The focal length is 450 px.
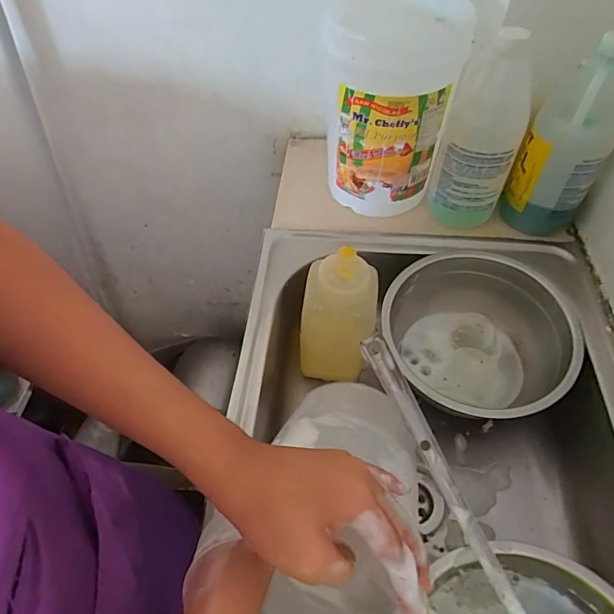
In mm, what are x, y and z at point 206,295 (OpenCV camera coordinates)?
(-247, -28, 1108)

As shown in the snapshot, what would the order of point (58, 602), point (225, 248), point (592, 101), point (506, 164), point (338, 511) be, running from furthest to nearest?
1. point (225, 248)
2. point (506, 164)
3. point (592, 101)
4. point (58, 602)
5. point (338, 511)

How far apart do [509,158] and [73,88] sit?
2.125 feet

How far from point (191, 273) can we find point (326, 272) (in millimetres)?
645

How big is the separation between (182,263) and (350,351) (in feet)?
1.982

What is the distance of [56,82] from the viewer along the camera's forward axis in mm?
695

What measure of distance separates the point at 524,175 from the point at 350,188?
20.6 cm

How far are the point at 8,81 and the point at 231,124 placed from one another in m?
0.346

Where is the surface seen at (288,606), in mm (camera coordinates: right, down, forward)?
(-16, 257, 386)

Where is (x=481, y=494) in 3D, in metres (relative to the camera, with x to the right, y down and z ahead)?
(0.195, 0.211, 0.509)

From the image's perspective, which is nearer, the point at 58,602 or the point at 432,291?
the point at 58,602

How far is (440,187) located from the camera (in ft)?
1.824

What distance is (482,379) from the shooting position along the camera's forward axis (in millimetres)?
561

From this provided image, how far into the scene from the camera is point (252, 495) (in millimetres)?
257

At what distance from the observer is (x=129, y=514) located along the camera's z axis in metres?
0.421

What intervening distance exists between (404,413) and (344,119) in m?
0.326

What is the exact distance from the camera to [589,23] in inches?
16.78

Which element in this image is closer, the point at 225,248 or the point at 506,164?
the point at 506,164

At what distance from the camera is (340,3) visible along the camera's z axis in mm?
577

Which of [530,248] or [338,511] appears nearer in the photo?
[338,511]

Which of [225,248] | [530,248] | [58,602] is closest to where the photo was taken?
[58,602]

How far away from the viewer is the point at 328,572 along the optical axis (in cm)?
24.5

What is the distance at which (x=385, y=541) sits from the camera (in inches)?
9.94
